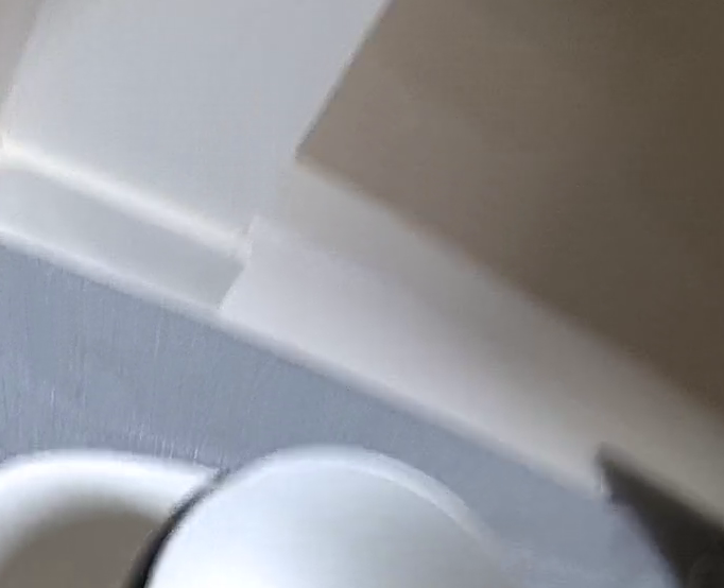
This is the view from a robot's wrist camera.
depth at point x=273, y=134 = 394 mm.
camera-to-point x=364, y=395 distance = 458 mm.
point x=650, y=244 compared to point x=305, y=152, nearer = Point x=305, y=152.
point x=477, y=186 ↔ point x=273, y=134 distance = 245 mm.
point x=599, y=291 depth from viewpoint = 673 mm.
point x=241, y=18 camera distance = 356 mm.
